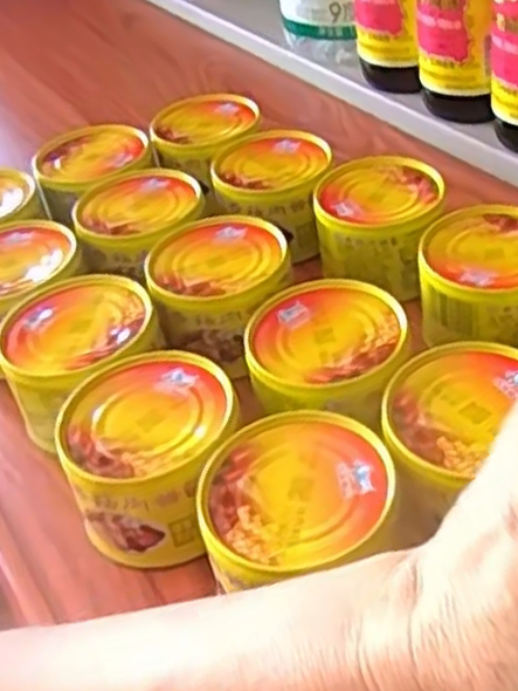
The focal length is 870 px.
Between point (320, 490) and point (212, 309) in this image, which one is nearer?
point (320, 490)

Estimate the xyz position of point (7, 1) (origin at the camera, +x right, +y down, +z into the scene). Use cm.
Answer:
(-33.4, -45.6, 114.6)

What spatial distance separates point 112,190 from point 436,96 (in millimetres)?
228

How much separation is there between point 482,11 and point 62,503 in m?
0.366

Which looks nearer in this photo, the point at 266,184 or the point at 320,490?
the point at 320,490

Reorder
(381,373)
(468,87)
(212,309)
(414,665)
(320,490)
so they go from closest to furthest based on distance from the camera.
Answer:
1. (414,665)
2. (320,490)
3. (381,373)
4. (212,309)
5. (468,87)

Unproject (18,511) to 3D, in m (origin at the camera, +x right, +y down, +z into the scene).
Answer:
(-0.104, 0.071, 0.404)

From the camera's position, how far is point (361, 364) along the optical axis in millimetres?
358

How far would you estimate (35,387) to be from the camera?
0.391m

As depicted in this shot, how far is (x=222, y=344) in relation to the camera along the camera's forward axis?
421mm

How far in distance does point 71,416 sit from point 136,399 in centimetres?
2.6

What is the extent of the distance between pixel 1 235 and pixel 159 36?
46.7 cm

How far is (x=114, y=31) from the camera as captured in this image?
0.914 meters

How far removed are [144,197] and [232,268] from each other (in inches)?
3.90

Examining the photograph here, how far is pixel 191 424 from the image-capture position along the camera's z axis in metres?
0.350

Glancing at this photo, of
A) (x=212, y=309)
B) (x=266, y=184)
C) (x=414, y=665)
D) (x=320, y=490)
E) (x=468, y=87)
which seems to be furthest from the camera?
(x=468, y=87)

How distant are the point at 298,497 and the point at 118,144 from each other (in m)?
0.315

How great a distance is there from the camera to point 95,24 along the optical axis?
3.060 ft

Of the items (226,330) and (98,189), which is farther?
(98,189)

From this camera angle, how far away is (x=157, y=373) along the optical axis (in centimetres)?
37.5

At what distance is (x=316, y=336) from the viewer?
378mm

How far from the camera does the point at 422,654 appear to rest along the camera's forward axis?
0.596ft

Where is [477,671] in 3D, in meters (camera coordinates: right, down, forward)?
(0.042, 0.062, 0.171)
